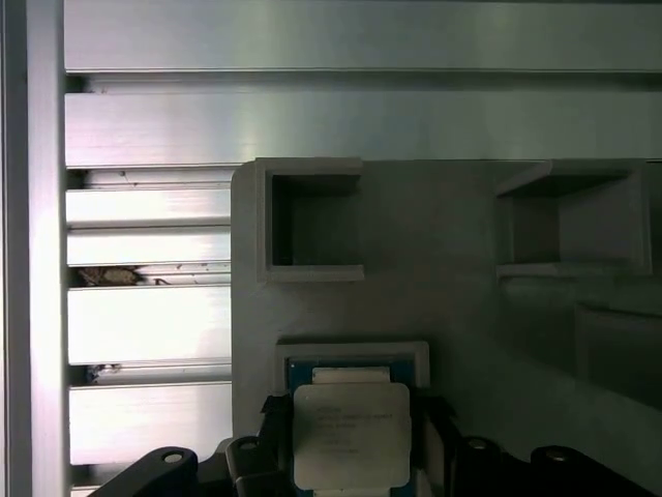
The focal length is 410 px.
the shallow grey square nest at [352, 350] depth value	15.3 centimeters.
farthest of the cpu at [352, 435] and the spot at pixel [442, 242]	The spot at pixel [442, 242].
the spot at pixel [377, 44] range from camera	17.3 centimeters.
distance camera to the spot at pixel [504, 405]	16.6 centimeters.
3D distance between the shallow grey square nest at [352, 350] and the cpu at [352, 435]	2.9 centimeters.
